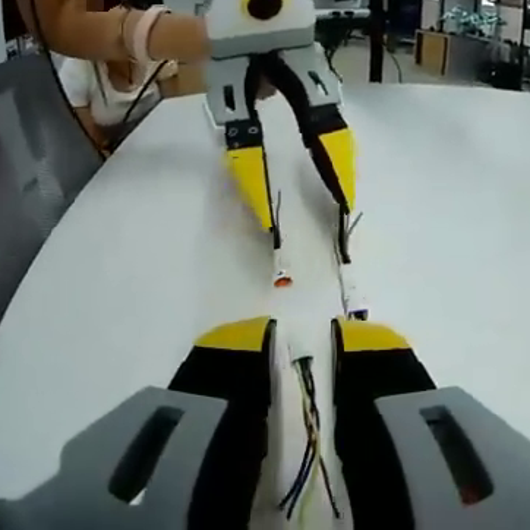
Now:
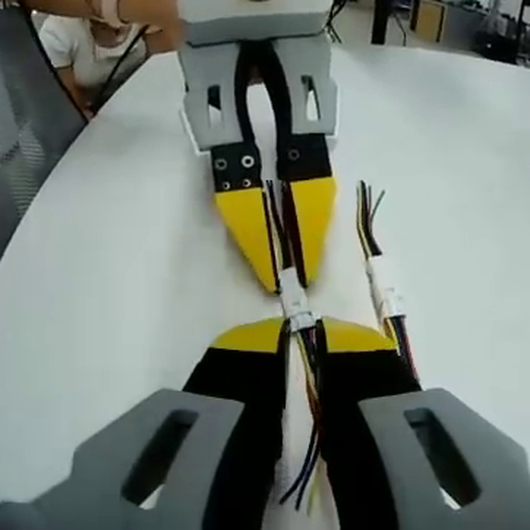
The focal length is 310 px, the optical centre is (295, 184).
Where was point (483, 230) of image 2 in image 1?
[455, 243]
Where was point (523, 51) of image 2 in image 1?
[527, 76]
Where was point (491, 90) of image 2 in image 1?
[481, 116]
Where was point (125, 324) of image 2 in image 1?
[135, 320]
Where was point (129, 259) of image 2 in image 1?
[142, 271]
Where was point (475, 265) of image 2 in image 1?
[443, 274]
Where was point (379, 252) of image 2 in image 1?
[349, 263]
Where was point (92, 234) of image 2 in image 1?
[111, 252]
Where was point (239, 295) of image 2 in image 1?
[231, 297]
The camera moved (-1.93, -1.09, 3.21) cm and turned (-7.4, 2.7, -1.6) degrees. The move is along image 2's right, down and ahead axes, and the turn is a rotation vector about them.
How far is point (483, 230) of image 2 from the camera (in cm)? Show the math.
Same point in image 1: (455, 243)
Lens distortion: too large to triangulate
Depth ≈ 17.5 cm
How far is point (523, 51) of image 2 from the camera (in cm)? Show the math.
Same point in image 1: (527, 76)
Lens distortion: too large to triangulate
Depth ≈ 358.0 cm
